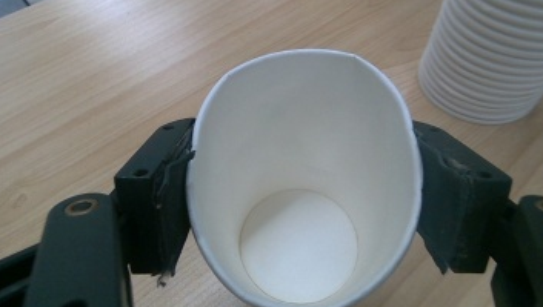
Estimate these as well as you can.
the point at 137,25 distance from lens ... 27.4cm.
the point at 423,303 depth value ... 15.0cm.
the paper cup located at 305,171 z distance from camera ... 14.9cm.
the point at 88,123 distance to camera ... 22.3cm.
